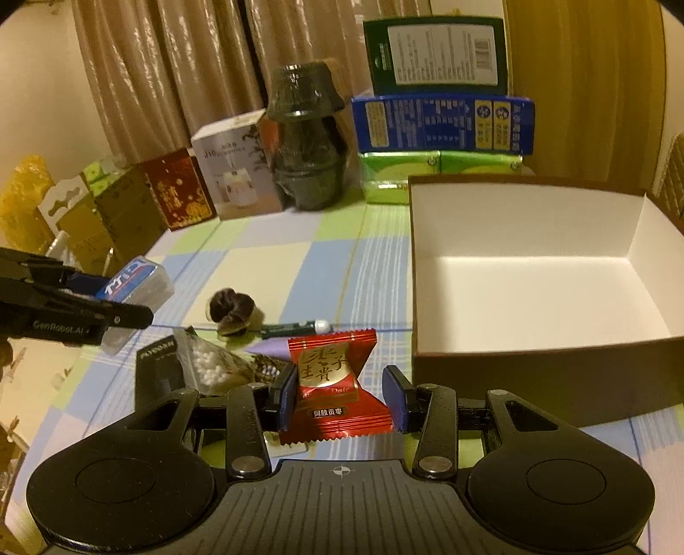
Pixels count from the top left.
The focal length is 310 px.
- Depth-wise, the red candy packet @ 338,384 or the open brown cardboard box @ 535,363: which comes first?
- Pretty sure it's the red candy packet.
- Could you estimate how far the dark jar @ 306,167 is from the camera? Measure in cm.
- Looks like 48.6 cm.
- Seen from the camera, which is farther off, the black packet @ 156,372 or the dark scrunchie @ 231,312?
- Probably the dark scrunchie.
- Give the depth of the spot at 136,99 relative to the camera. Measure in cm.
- Around 124.4 cm.
